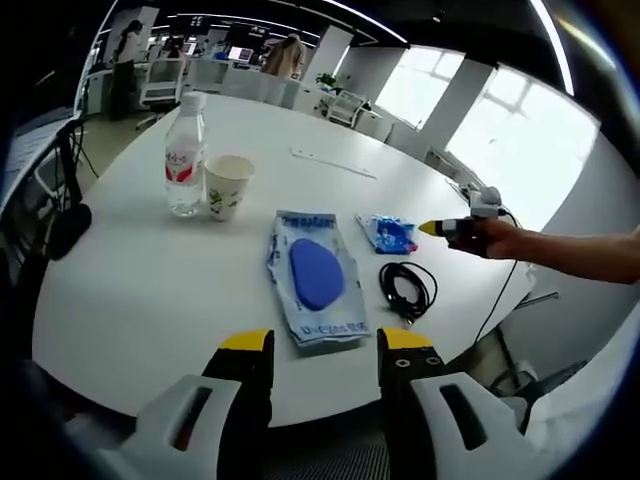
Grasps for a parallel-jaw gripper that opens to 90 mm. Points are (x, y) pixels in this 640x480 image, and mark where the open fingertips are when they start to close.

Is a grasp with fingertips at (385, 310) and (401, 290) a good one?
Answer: Yes

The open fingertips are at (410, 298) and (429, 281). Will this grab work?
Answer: Yes

